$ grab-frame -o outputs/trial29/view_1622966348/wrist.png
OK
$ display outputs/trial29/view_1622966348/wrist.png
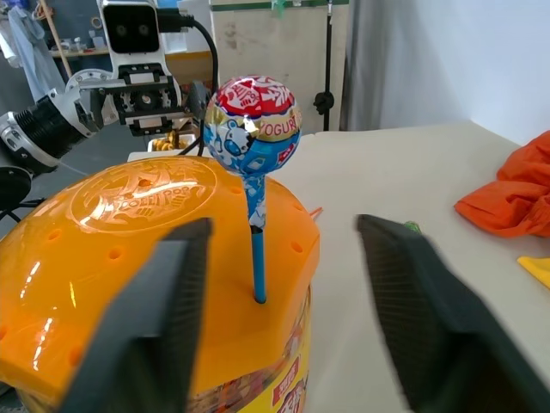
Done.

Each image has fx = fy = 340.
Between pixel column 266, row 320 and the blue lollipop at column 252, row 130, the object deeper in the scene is pixel column 266, row 320.
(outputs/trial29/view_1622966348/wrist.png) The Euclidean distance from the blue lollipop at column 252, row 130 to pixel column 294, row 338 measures 3.6 inches.
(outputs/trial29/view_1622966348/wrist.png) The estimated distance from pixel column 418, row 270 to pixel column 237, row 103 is 2.3 inches.
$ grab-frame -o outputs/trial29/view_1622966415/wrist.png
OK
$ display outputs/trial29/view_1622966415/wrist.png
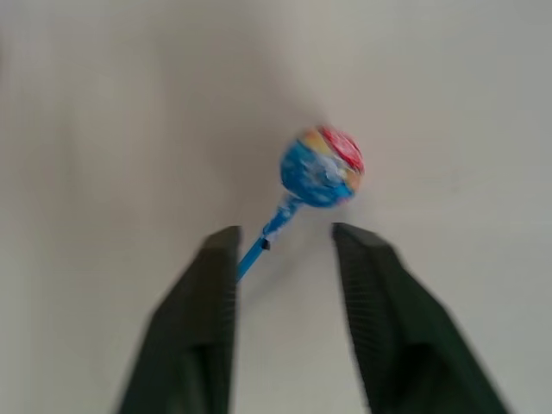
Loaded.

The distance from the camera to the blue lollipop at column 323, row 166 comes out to 4.3 inches.
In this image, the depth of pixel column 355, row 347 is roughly 3.2 inches.
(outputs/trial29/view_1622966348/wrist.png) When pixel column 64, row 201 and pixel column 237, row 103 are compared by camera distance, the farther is pixel column 64, row 201.
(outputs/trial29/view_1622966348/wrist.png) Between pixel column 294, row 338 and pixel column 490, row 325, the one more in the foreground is pixel column 490, row 325.
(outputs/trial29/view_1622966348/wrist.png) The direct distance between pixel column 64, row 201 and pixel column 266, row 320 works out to 4.8 inches.
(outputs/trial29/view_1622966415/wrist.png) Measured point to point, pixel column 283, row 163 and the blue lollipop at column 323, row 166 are 0.5 inches apart.
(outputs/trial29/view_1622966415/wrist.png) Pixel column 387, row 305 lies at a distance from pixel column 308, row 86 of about 3.8 inches.
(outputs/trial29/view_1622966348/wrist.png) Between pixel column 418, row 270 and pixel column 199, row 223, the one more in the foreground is pixel column 418, row 270.
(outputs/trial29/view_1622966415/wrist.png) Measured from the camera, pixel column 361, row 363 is 3.0 inches away.
